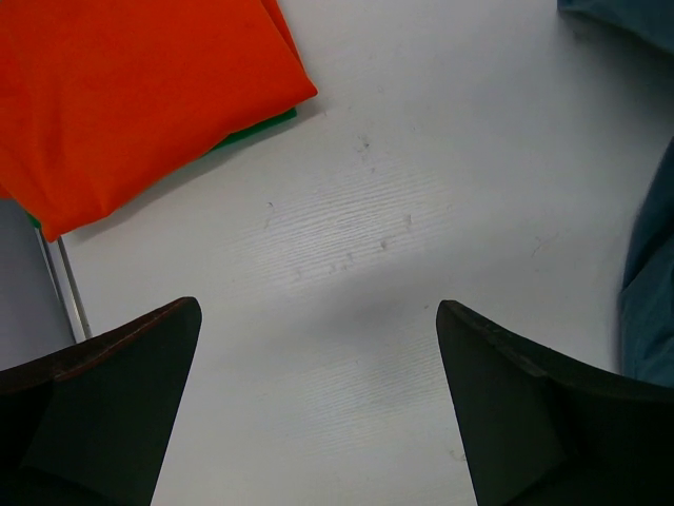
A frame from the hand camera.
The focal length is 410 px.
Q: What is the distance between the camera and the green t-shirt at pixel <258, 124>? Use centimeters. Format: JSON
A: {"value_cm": 34.2}
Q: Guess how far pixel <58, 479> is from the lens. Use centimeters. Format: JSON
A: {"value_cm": 7.5}
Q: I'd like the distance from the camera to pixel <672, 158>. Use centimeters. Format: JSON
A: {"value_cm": 32.1}
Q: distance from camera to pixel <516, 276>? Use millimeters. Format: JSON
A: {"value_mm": 336}
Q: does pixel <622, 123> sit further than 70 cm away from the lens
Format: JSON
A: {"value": false}
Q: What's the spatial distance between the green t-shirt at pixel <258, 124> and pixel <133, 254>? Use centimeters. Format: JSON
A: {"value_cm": 16.1}
